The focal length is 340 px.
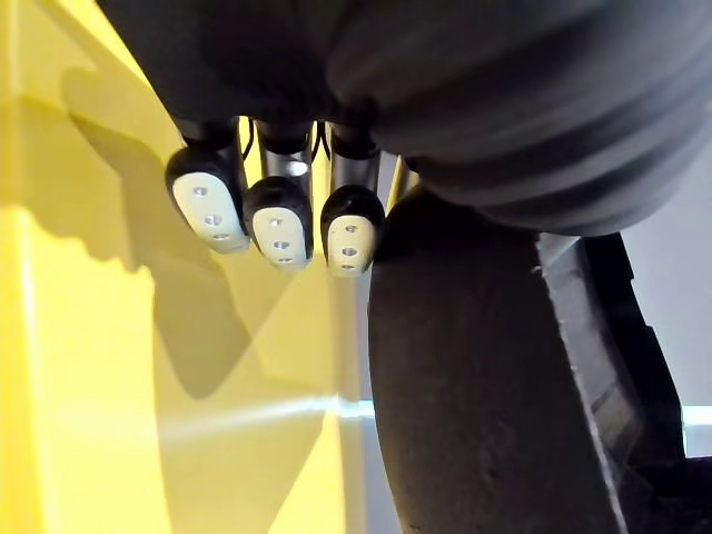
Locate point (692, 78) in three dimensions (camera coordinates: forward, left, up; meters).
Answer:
(0.045, -0.046, 0.028)

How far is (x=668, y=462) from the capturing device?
127 mm

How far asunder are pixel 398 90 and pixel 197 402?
0.512ft

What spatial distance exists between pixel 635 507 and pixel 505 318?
8.8 cm

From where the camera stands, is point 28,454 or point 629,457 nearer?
point 28,454

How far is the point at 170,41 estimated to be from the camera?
0.060 m

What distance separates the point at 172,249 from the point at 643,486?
0.200m

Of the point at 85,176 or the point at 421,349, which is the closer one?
the point at 421,349

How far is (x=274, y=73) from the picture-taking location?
0.209ft

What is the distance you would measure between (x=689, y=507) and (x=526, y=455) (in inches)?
3.69

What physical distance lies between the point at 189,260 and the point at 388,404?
0.387 ft

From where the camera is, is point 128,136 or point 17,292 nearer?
point 17,292

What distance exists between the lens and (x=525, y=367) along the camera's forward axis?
0.066m

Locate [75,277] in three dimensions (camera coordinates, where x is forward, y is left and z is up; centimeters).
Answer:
(10.7, 9.3, 0.0)

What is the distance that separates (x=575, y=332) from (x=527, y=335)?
0.070 meters

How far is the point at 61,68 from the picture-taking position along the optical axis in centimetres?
10.7

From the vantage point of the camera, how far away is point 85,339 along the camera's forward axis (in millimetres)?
109

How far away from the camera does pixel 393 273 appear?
9.4 cm

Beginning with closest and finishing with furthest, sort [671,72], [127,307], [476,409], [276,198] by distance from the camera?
[671,72] < [476,409] < [276,198] < [127,307]

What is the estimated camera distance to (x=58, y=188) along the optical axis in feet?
0.343

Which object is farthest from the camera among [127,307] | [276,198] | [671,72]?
[127,307]

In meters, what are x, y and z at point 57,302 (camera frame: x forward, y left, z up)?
(0.102, 0.093, -0.007)

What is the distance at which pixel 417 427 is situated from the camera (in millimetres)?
84
